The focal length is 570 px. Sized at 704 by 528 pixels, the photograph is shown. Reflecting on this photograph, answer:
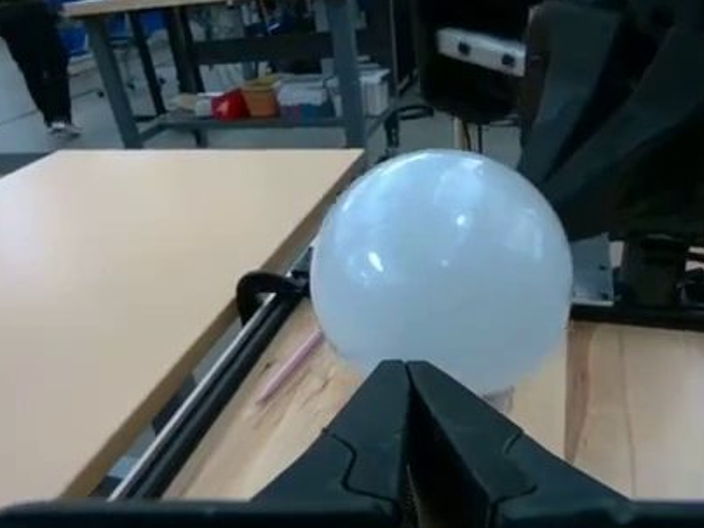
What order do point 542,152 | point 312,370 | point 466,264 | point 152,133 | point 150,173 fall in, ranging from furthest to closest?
point 152,133 → point 150,173 → point 312,370 → point 542,152 → point 466,264

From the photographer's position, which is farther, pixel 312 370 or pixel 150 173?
pixel 150 173

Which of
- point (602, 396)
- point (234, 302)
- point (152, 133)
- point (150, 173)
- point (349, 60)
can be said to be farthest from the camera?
point (152, 133)

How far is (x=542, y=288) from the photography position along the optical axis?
0.134 metres

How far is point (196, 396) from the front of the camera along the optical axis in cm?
49.9

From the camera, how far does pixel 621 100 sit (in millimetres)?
174

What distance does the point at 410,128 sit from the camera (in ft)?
11.093

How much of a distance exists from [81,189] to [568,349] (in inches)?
35.53

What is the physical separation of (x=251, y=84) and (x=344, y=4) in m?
0.652

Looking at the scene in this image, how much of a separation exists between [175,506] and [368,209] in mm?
113

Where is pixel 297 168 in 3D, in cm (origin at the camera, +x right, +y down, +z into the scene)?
(-9.6, -16.7, 99.6)

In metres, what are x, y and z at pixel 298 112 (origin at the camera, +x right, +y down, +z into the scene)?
(-0.236, -0.672, 2.543)

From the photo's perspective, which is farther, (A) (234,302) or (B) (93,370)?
(A) (234,302)

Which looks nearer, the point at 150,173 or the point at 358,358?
the point at 358,358

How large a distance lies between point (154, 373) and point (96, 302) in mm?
186

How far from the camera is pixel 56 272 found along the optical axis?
0.761m

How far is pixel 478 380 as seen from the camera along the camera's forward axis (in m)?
0.131

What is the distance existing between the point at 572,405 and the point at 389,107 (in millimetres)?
2320

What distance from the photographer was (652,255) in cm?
51.3

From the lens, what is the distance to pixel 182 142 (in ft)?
9.743

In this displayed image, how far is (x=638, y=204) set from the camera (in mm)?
167

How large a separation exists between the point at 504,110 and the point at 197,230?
2.148 ft

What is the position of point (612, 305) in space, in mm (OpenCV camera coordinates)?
(249, 40, 536)
